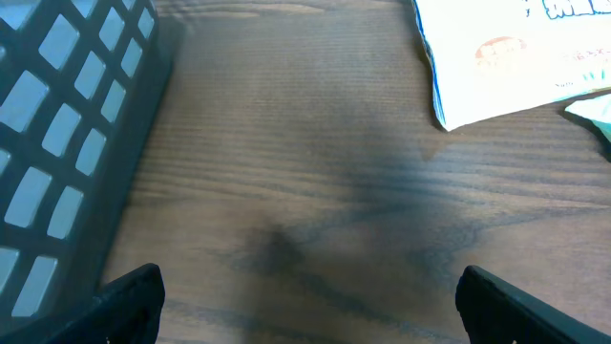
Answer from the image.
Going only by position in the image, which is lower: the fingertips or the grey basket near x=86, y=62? the fingertips
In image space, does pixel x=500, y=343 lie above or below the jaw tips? below
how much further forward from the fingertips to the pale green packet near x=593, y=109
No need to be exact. 0.11 m
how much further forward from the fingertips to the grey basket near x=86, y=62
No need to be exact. 0.10 m
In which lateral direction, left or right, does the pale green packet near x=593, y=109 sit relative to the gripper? right
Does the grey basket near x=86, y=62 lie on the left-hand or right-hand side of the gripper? left
